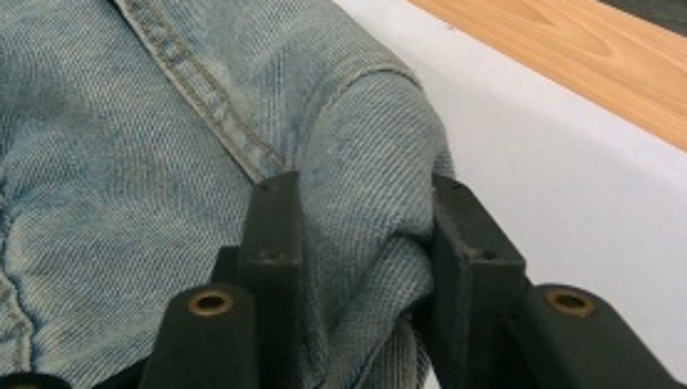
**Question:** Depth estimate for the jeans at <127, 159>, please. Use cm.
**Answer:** 11.6 cm

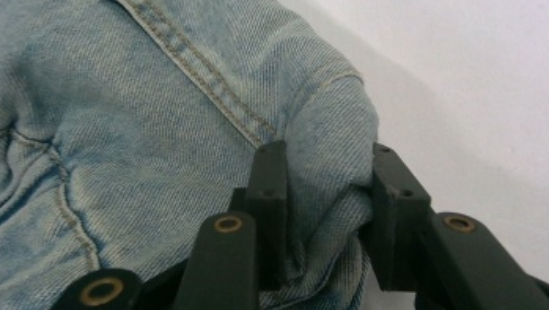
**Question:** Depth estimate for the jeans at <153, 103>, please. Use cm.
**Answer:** 12.0 cm

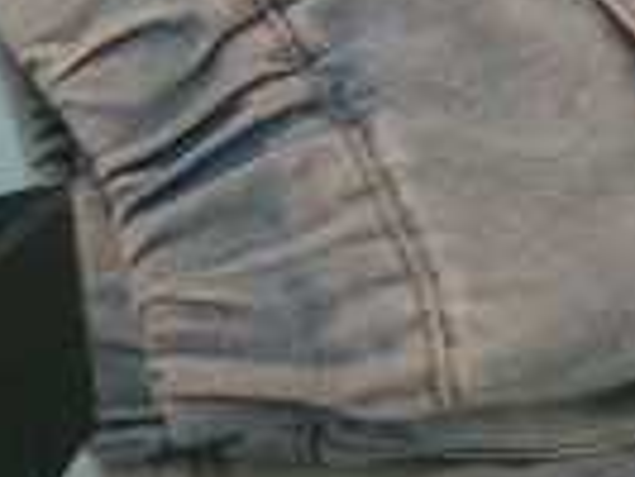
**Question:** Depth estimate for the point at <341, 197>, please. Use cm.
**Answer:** 17.0 cm

